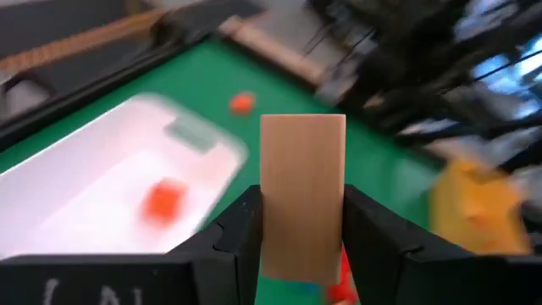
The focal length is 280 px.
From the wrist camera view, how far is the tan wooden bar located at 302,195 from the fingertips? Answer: 0.016 meters, roughly.
